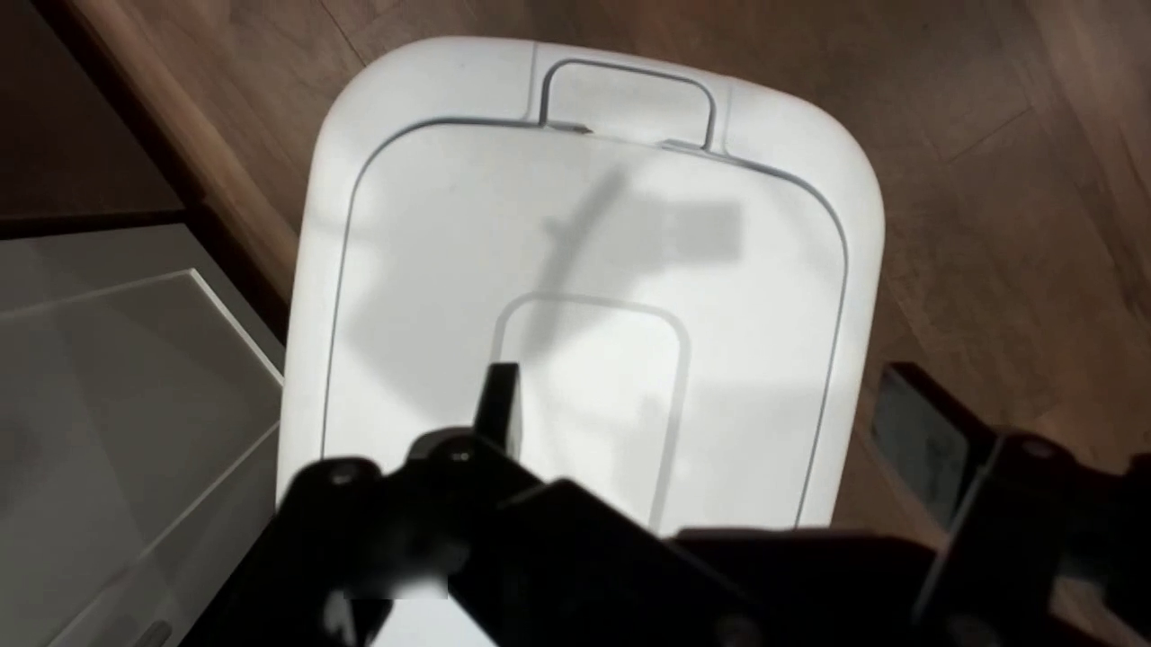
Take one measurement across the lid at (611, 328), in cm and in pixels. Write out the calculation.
Physical size ~ 26.0 cm
Edge pixels: (340, 279), (828, 368)
Size in pixels = sqrt((828 - 340)**2 + (368 - 279)**2) = 496 px
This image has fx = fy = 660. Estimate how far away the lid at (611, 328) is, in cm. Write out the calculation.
Distance from the camera = focal length * physical size / size in pixels = 660 * 26.0 / 496 = 34.6 cm
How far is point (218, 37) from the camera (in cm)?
83.2
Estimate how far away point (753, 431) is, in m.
0.363
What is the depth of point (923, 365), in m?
1.009
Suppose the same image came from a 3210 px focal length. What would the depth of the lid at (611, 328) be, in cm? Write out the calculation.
Distance from the camera = focal length * physical size / size in pixels = 3210 * 26.0 / 496 = 168.3 cm
